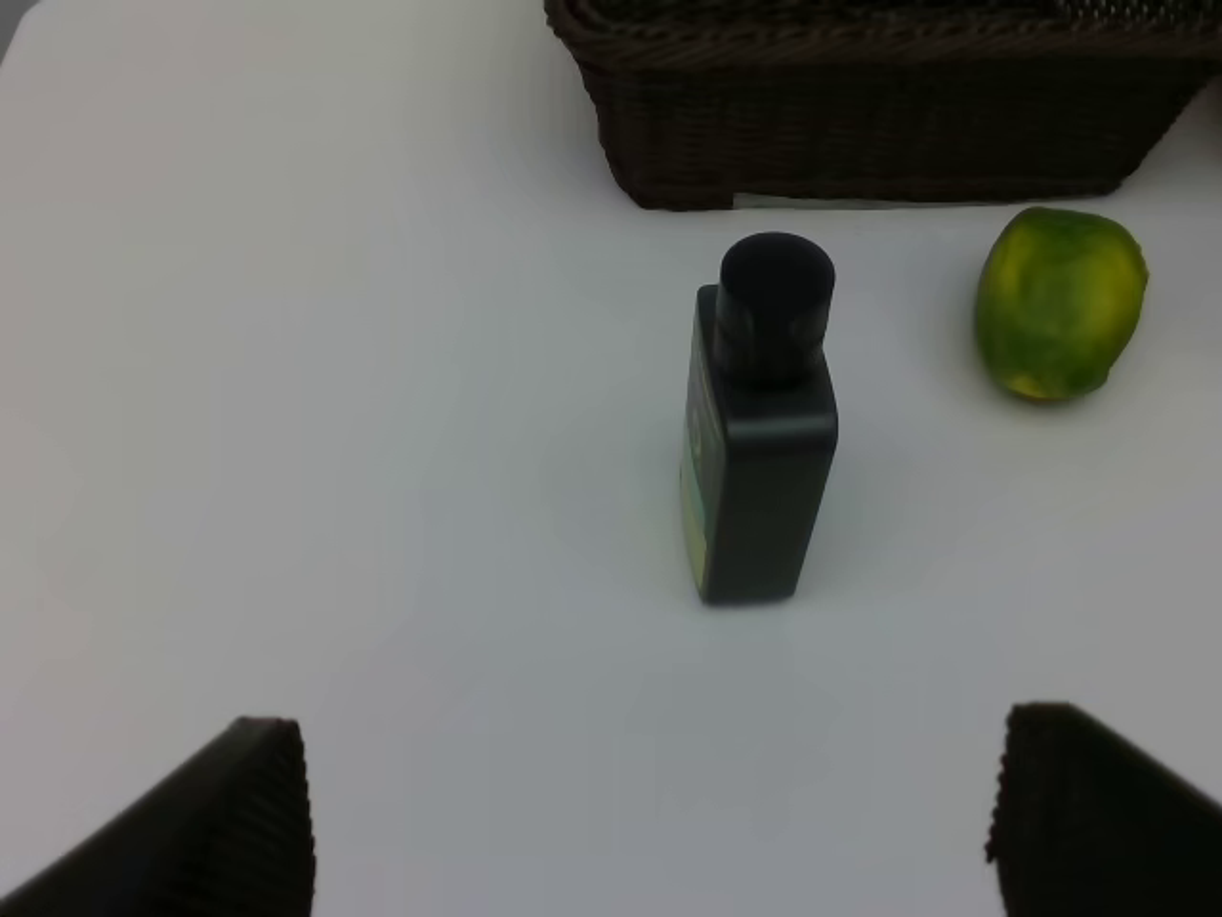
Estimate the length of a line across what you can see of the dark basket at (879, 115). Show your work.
Physical size: about 24.4 cm
Edge pixels: (594, 106), (1184, 106)
Apparent size = 1184 - 594 = 590 px
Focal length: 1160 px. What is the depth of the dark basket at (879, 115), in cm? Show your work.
Distance = focal length * physical size / apparent size = 1160 * 24.4 / 590 = 48.0 cm
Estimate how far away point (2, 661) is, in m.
0.395
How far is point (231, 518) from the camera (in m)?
0.431
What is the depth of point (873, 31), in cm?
43.9
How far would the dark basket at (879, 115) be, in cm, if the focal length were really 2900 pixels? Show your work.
Distance = focal length * physical size / apparent size = 2900 * 24.4 / 590 = 119.9 cm
